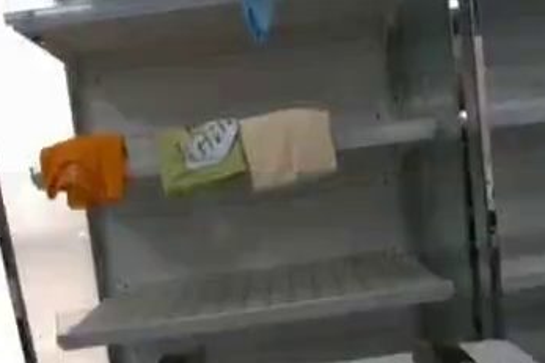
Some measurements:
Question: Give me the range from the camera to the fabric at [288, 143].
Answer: 113.2cm

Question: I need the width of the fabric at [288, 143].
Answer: 19.1cm

